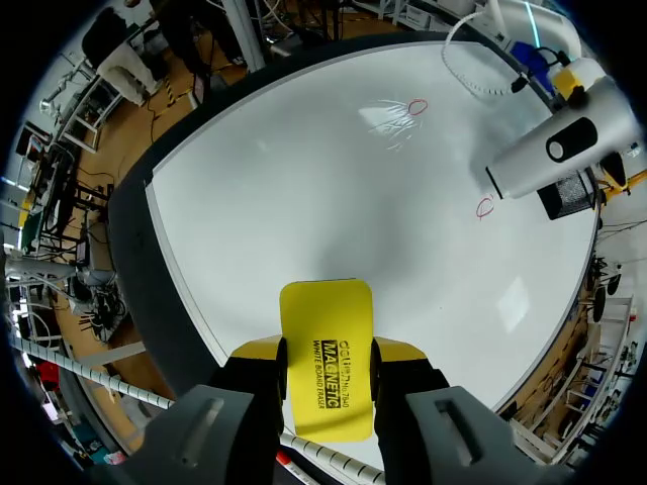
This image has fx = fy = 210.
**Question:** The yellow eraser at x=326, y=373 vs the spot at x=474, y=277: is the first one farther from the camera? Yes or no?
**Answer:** no

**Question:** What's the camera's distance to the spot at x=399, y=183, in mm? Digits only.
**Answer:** 211

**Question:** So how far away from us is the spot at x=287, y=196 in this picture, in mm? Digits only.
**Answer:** 213

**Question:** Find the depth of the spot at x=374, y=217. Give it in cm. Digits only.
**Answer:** 20.7

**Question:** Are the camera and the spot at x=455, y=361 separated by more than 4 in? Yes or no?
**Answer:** yes

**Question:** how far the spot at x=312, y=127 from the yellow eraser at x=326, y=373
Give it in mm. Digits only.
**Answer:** 242

